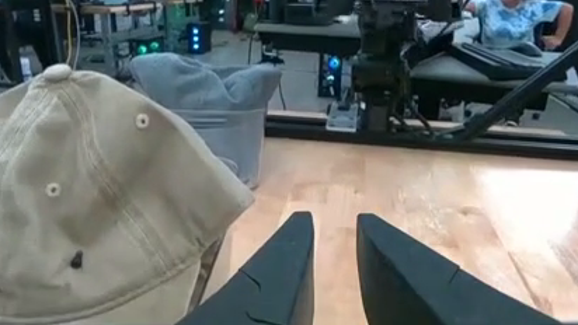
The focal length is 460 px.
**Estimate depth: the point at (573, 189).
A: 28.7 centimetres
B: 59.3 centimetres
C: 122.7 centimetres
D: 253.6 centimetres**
B

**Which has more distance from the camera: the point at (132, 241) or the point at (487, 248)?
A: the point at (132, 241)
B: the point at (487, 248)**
B

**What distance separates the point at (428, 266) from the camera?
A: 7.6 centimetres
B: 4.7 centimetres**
A

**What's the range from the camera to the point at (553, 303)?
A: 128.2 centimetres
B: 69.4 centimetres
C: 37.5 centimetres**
C

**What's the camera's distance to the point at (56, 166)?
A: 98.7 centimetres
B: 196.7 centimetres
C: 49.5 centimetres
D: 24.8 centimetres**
D

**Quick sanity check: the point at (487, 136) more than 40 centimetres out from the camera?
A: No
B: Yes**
B

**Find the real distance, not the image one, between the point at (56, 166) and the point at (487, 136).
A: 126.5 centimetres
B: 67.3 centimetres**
B

